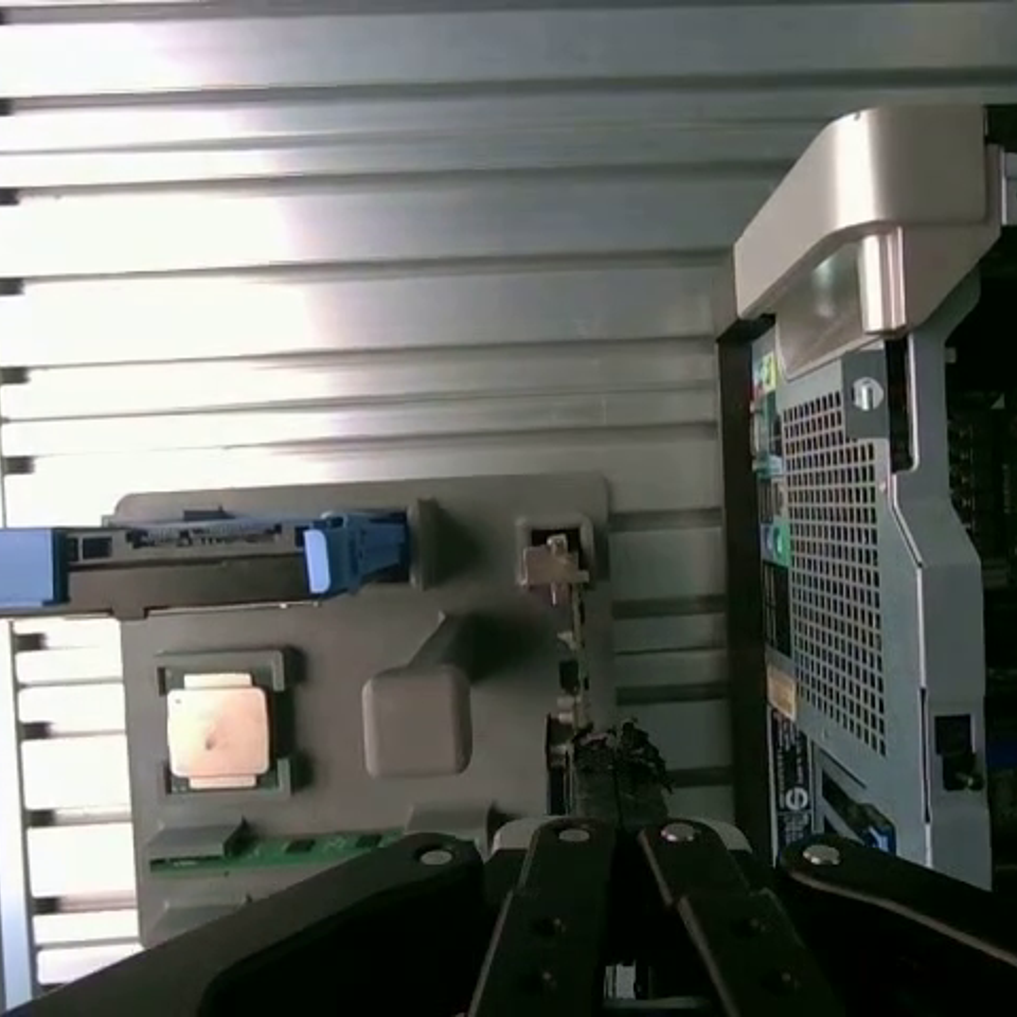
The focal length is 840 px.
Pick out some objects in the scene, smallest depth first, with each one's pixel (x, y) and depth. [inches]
1. gray plastic part: [416, 717]; 9.2 in
2. gray plastic part: [886, 583]; 9.3 in
3. gray plastic part: [528, 530]; 13.3 in
4. gray plastic part: [422, 515]; 13.5 in
5. gray plastic part: [172, 844]; 13.7 in
6. green RAM module: [238, 852]; 13.8 in
7. CPU processor chip: [219, 734]; 13.9 in
8. gray plastic part: [174, 922]; 13.9 in
9. gray plastic part: [272, 670]; 14.1 in
10. gray plastic part: [477, 823]; 14.1 in
11. gray plastic part: [471, 607]; 14.7 in

